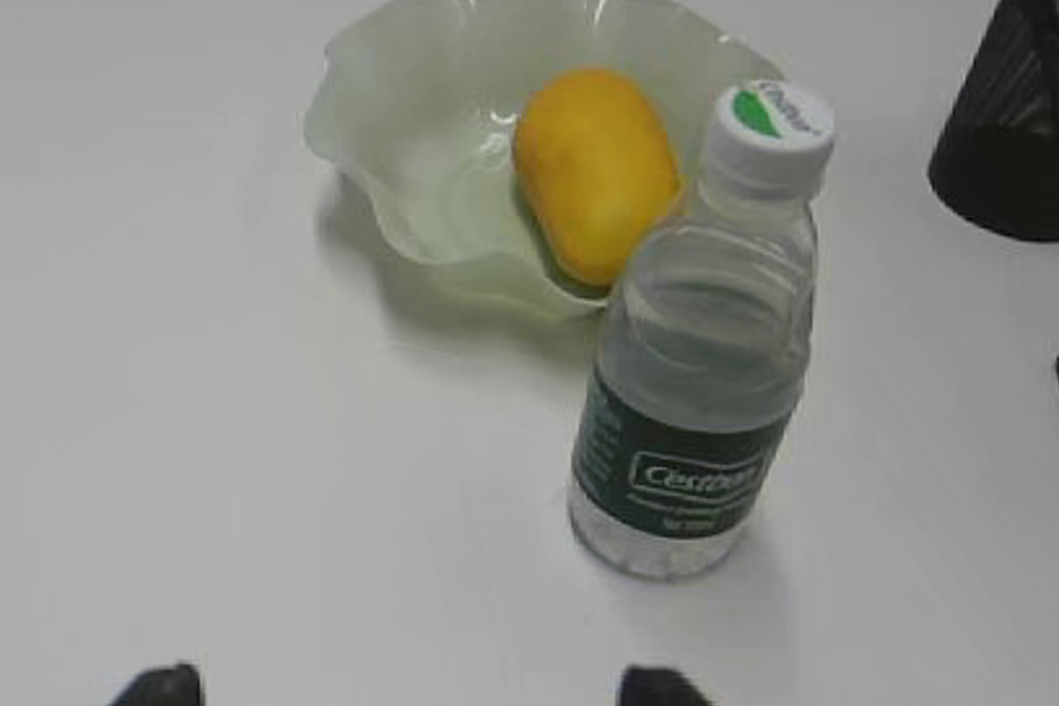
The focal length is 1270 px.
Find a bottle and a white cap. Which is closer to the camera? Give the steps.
Bottle: at (696, 385), depth ≈ 36.4 cm
White cap: at (766, 151), depth ≈ 31.6 cm
Comparison: 31.6 < 36.4
Closer: white cap
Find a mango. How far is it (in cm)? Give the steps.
Location: (598, 177)
Edges: (531, 206), (668, 143)
Size in the image = √((668 - 531)² + (206 - 143)²) = 151 px
Physical size ≈ 6.0 cm
Distance = focal length · physical size / size in the image = 1270 · 6.0 / 151 = 50.5 cm
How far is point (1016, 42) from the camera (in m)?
0.53
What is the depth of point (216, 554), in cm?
42.9
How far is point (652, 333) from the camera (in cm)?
36.1
